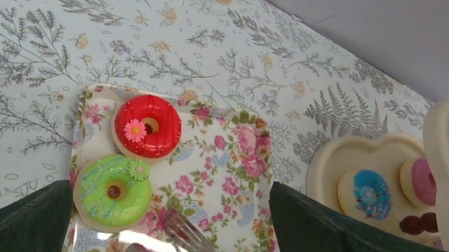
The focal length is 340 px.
depth of the green donut located at (x=113, y=191) ... 29 centimeters
the red donut located at (x=147, y=122) span across ... 7 centimeters
true distance the red donut located at (x=147, y=122) to the floral tray located at (x=214, y=178) ... 10 centimeters
